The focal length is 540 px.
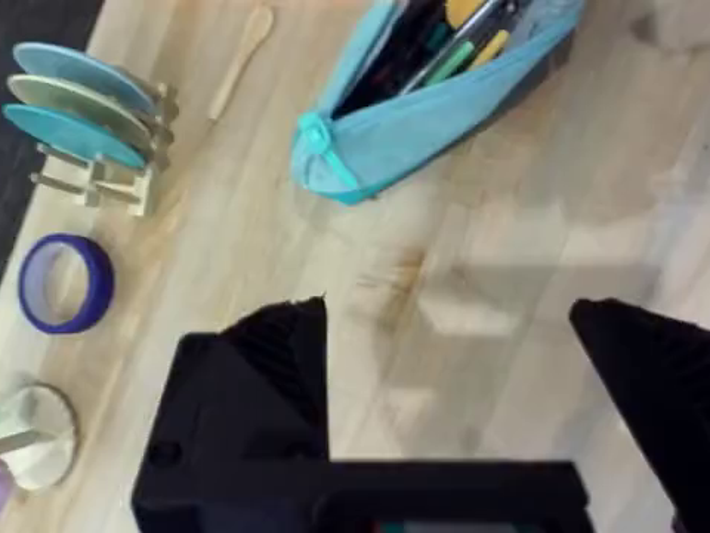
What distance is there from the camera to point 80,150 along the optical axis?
47.7cm

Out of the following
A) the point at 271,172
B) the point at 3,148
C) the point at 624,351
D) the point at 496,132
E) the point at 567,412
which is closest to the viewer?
the point at 624,351

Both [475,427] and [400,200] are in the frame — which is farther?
[400,200]

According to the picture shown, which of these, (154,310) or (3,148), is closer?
(154,310)

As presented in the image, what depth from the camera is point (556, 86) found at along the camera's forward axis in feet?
1.360

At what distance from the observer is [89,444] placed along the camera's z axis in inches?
19.93

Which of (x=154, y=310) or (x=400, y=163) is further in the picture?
(x=154, y=310)

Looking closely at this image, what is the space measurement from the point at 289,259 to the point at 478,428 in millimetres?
204

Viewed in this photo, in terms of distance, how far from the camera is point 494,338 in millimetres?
411

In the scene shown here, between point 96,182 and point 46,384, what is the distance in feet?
0.684

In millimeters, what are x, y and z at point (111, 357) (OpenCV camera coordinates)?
(-234, 88, 507)

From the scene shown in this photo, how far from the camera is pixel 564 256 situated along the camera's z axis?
0.403 metres

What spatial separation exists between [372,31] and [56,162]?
1.188ft

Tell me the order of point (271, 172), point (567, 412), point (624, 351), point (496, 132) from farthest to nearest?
1. point (271, 172)
2. point (496, 132)
3. point (567, 412)
4. point (624, 351)

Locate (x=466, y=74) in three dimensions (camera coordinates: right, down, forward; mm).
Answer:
(69, -120, 342)

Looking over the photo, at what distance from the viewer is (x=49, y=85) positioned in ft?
1.320

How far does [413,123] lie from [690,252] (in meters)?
0.209

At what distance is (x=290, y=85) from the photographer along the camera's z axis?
0.477 metres

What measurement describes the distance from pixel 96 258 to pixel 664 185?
47.7cm

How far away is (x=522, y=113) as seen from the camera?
0.420 metres

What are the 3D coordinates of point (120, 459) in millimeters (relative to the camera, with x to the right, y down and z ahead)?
(-221, 182, 495)

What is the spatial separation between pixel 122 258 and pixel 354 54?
0.978ft

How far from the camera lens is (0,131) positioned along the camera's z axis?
1733mm
